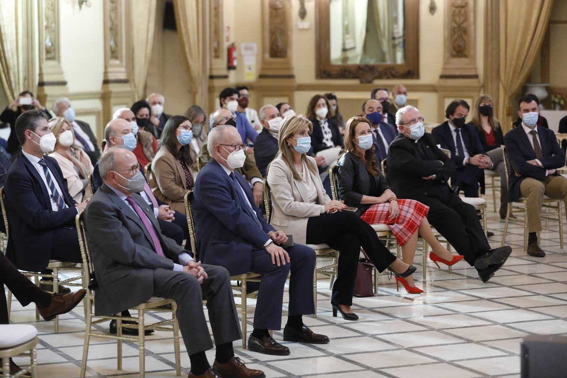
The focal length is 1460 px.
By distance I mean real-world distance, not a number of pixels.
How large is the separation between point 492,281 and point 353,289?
2.08 meters

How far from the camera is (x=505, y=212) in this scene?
1512cm

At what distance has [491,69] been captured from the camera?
2238 cm

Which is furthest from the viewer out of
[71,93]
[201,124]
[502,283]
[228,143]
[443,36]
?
[443,36]

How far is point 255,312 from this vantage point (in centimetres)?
788

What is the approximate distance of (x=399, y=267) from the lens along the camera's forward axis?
9.51m

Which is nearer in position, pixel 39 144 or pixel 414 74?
pixel 39 144

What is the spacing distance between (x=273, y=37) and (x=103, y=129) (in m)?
5.64

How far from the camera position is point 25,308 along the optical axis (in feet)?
31.4

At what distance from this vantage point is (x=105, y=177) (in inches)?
276

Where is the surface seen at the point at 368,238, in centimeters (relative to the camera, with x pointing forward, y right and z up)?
(909, 53, -31)

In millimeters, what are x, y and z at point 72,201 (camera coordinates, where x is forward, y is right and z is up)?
(8926, -1293, -78)

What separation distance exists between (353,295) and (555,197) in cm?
342

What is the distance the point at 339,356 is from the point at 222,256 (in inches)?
32.6

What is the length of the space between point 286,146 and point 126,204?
2.29 m

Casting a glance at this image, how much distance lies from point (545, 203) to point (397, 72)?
7.45 metres

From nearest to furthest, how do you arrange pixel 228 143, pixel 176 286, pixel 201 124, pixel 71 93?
pixel 176 286 < pixel 228 143 < pixel 201 124 < pixel 71 93

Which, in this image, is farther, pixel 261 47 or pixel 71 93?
pixel 261 47

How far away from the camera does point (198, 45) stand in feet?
71.2

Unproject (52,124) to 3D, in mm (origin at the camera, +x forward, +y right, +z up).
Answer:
(10628, -1684, 467)

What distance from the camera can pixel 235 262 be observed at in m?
7.81

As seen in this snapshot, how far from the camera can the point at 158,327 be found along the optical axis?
718 centimetres

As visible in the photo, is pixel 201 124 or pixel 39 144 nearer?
pixel 39 144
